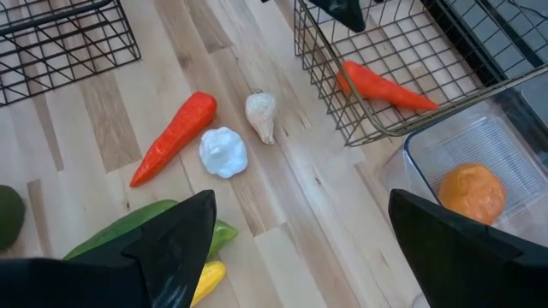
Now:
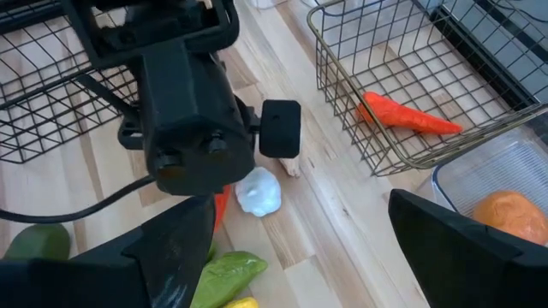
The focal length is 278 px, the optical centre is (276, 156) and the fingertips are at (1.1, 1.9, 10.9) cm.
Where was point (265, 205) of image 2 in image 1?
[231, 165]
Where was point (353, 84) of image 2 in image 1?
[332, 51]
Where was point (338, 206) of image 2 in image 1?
[311, 175]
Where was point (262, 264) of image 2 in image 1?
[232, 232]
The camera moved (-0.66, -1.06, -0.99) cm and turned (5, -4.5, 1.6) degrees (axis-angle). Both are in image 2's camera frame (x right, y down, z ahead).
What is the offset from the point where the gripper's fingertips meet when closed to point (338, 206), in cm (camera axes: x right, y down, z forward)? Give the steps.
Same point in image 1: (311, 175)
Lens distortion: small
Corrected for the turn = (311, 175) rotated by (-5, 4.5, -1.6) degrees = (335, 199)
Parallax in y = 199 - 206 = -7 px, too small to triangulate
Depth ≈ 35.8 cm
Right of the camera = (x - centre x) × depth / focal length = (338 - 276) × 35.8 / 278 = 8.0 cm
Down from the camera = (y - centre y) × depth / focal length = (206 - 156) × 35.8 / 278 = 6.4 cm
Offset = (right, down, depth) - fingertips = (8.0, 6.4, 35.8) - (1.1, 1.9, 10.9) = (6.9, 4.5, 24.9) cm
Would closing now pinch that exact spot? no
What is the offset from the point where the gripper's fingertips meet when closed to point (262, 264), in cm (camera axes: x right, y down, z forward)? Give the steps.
Same point in image 1: (232, 232)
Lens distortion: small
Corrected for the turn = (232, 232) rotated by (-5, 4.5, -1.6) degrees = (256, 259)
Parallax in x = 256 - 262 = -6 px, too small to triangulate
Depth ≈ 30.0 cm
Right of the camera = (x - centre x) × depth / focal length = (262 - 276) × 30.0 / 278 = -1.5 cm
Down from the camera = (y - centre y) × depth / focal length = (264 - 156) × 30.0 / 278 = 11.7 cm
Offset = (right, down, depth) - fingertips = (-1.5, 11.7, 30.0) - (1.1, 1.9, 10.9) = (-2.6, 9.8, 19.1) cm
Would closing now pinch that exact spot? no
